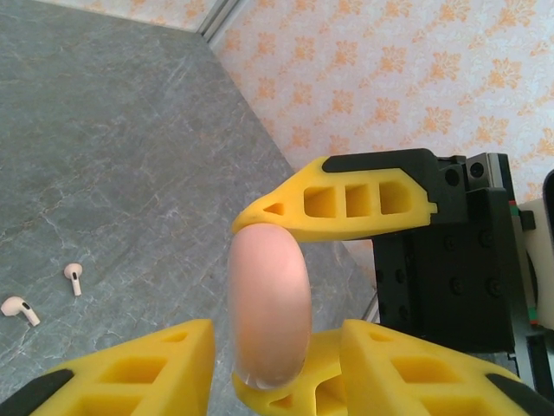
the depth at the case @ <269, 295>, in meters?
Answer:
about 0.085 meters
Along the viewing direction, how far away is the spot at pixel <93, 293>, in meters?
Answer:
about 0.348 meters
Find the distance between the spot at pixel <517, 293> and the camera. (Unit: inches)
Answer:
about 4.3 inches
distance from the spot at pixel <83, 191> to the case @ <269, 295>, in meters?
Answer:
about 0.381 meters
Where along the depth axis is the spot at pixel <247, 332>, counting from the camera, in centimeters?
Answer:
about 8.6 centimeters
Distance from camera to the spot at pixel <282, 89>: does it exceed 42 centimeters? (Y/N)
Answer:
Y
